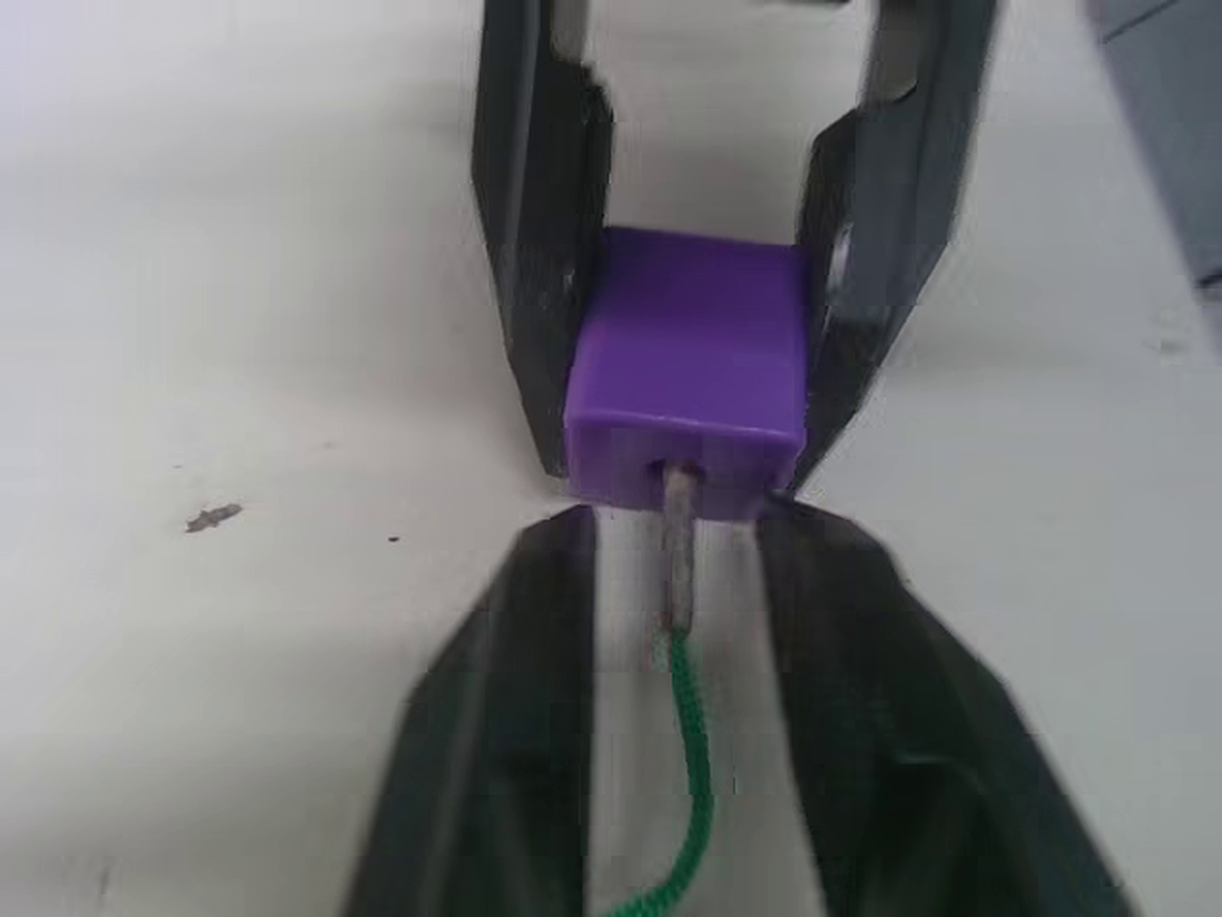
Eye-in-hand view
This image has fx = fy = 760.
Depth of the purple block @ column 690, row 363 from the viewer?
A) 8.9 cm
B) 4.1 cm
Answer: A
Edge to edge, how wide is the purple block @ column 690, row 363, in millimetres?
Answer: 27 mm.
